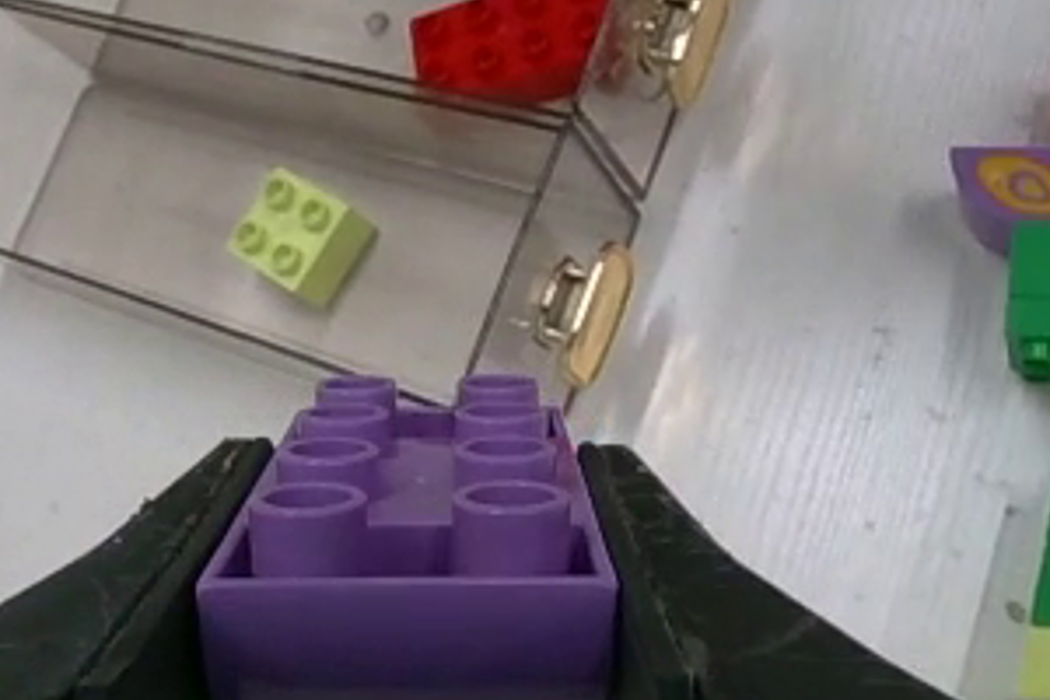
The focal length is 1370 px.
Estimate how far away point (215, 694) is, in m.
0.11
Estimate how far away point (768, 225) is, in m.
0.39
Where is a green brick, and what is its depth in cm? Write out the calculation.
Position in the image: (299, 236)
Opposite edges: (253, 207), (354, 269)
Size in pixels = sqrt((354 - 253)^2 + (269 - 207)^2) = 119 px
Actual size: about 3.7 cm
Depth = focal length * actual size / size in pixels = 1370 * 3.7 / 119 = 42.6 cm
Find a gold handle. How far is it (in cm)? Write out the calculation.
Position in the image: (586, 295)
Opposite edges: (560, 354), (608, 246)
Size in pixels = sqrt((608 - 560)^2 + (354 - 246)^2) = 118 px
Actual size: about 3.1 cm
Depth = focal length * actual size / size in pixels = 1370 * 3.1 / 118 = 36.0 cm
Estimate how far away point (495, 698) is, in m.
0.10
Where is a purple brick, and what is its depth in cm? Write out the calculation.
Position in the image: (421, 582)
Opposite edges: (218, 553), (603, 553)
Size in pixels = 603 - 218 = 385 px
Actual size: about 3.2 cm
Depth = focal length * actual size / size in pixels = 1370 * 3.2 / 385 = 11.4 cm
